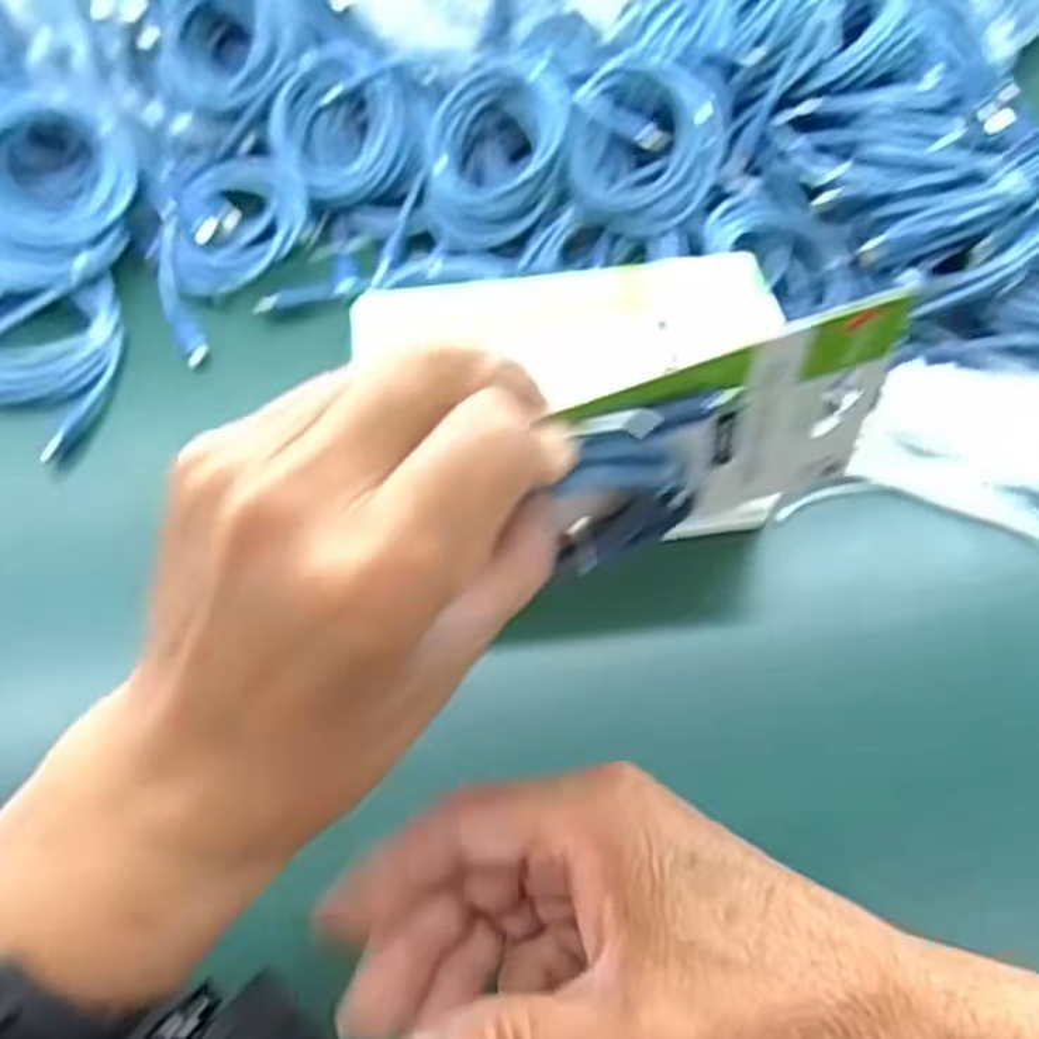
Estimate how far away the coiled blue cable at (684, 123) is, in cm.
51.5
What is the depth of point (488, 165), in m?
0.521
